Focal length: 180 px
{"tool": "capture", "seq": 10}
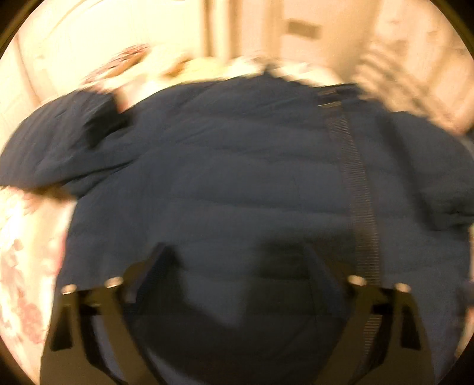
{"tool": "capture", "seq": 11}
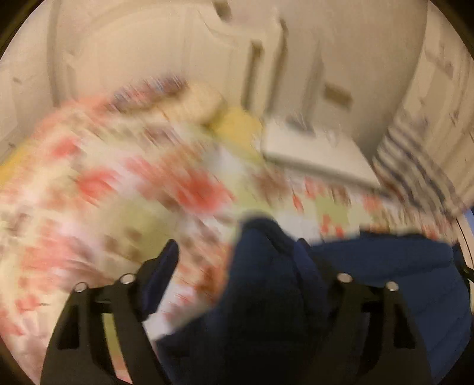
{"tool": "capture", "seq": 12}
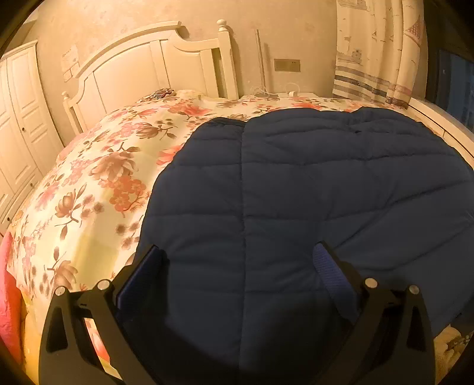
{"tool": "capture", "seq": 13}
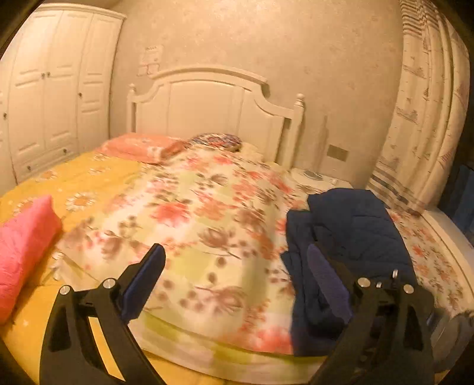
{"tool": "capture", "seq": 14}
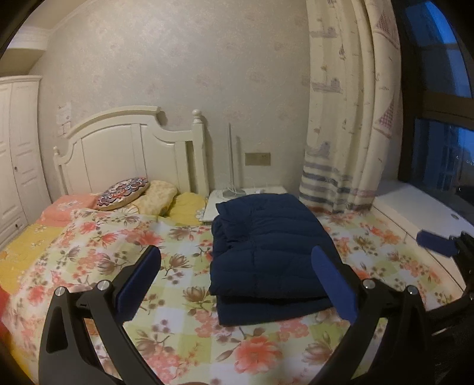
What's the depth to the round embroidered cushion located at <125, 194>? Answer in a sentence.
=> The depth of the round embroidered cushion located at <125, 194> is 36.2 inches.
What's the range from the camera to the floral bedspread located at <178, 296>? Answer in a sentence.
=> In this image, the depth of the floral bedspread located at <178, 296> is roughly 13.1 inches.
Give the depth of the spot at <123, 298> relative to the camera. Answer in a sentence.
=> The depth at the spot at <123, 298> is 2.5 inches.
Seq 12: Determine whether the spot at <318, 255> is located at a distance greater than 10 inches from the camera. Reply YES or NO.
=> NO
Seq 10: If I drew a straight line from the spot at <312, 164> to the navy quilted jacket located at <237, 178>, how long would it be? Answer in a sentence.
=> The real-world distance between the spot at <312, 164> and the navy quilted jacket located at <237, 178> is approximately 2.7 inches.
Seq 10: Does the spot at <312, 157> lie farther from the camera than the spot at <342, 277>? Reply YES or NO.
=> YES
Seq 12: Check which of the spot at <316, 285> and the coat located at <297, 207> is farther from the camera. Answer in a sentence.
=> Out of the spot at <316, 285> and the coat located at <297, 207>, the one further from the camera is the coat located at <297, 207>.
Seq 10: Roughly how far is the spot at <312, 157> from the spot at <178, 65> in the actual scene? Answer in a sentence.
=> The spot at <312, 157> and the spot at <178, 65> sit about 30.3 inches from each other.
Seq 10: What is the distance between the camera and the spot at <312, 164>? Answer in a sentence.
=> The spot at <312, 164> is at a depth of 6.1 inches.
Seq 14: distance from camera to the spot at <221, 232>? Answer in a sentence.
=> From the look of it, the spot at <221, 232> is 16.1 inches from the camera.
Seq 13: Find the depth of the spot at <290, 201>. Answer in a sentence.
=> The distance from the camera to the spot at <290, 201> is 22.6 inches.
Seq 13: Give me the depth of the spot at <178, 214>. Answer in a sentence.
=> Seen from the camera, the spot at <178, 214> lies at a depth of 13.9 inches.
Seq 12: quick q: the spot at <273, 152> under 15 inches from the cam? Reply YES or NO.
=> YES
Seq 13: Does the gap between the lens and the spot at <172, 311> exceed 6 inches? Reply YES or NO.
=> YES
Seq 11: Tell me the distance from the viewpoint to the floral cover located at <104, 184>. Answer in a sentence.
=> The image puts the floral cover located at <104, 184> at a depth of 6.6 inches.
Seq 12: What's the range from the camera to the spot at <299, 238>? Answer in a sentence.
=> The estimated depth of the spot at <299, 238> from the camera is 4.5 inches.
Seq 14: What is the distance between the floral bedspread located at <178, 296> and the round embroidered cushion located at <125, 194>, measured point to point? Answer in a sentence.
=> A straight line from the floral bedspread located at <178, 296> to the round embroidered cushion located at <125, 194> would be 32.1 inches long.
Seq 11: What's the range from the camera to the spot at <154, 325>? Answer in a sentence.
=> Relative to the camera, the spot at <154, 325> sits at a depth of 4.9 inches.
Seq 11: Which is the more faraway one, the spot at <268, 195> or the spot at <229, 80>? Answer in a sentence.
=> Checking the spot at <268, 195> against the spot at <229, 80>, the farther from the camera turns out to be the spot at <229, 80>.
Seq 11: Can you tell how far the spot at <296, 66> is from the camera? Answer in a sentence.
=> Along the camera's viewing axis, the spot at <296, 66> is 27.8 inches out.
